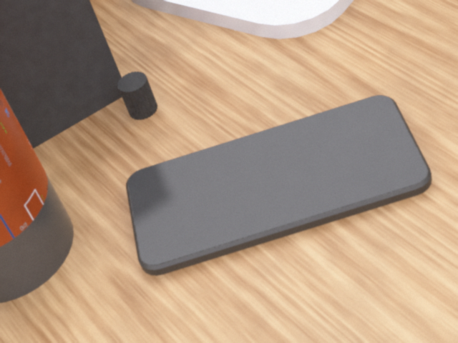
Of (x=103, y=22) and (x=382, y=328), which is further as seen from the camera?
(x=103, y=22)

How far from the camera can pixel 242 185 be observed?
51.7cm

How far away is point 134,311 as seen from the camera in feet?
1.588

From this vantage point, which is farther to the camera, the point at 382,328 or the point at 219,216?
the point at 219,216

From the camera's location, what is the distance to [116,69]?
1.947 feet

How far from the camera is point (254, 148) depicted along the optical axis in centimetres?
53.4

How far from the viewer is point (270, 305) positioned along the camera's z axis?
46.7 centimetres

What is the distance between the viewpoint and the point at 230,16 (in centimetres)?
62.1

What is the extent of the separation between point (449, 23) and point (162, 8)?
0.199 meters

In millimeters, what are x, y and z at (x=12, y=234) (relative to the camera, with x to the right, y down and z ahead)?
(-111, 32, 482)

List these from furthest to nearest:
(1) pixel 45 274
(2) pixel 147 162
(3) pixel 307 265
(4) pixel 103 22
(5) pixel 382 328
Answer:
(4) pixel 103 22 → (2) pixel 147 162 → (1) pixel 45 274 → (3) pixel 307 265 → (5) pixel 382 328

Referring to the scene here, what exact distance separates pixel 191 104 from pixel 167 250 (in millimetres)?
123

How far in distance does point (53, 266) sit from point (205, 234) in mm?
86

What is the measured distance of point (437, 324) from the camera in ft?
1.435

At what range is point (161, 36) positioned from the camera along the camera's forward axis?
0.643 meters

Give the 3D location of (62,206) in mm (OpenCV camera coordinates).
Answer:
(-93, 20, 525)

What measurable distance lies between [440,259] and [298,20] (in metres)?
0.205

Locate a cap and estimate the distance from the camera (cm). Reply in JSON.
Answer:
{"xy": [137, 95], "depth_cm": 57.3}
